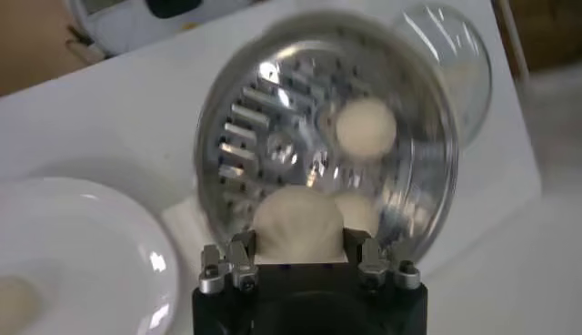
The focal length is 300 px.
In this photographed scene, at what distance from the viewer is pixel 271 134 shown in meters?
0.36

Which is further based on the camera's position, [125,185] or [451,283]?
[451,283]

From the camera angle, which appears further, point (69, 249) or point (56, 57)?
point (56, 57)

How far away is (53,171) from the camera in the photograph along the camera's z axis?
423 mm

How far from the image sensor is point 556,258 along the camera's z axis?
1.851ft

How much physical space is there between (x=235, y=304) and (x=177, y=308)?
418 millimetres

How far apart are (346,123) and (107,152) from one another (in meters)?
0.35

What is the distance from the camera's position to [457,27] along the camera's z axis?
58.4 cm

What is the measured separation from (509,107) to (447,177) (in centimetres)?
46.7

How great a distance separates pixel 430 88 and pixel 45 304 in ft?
1.96

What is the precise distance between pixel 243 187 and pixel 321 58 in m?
0.18

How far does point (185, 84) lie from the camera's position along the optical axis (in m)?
0.47

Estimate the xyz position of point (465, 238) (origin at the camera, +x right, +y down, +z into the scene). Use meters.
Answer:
(0.380, 0.146, 0.656)

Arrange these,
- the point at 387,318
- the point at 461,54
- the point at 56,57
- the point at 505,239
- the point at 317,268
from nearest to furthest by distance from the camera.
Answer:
the point at 387,318
the point at 317,268
the point at 461,54
the point at 505,239
the point at 56,57

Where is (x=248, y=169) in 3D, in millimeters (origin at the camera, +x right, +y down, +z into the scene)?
(-52, -4, 355)

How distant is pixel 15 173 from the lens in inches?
16.13

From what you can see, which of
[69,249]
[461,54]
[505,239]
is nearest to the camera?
[69,249]

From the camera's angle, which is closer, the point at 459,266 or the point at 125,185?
the point at 125,185

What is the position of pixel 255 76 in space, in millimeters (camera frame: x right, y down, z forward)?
(-43, -112, 349)

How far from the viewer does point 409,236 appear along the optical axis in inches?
14.41

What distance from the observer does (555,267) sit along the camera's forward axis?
55.3cm

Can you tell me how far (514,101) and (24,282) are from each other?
0.97 metres

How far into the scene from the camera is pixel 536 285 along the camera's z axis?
21.57 inches
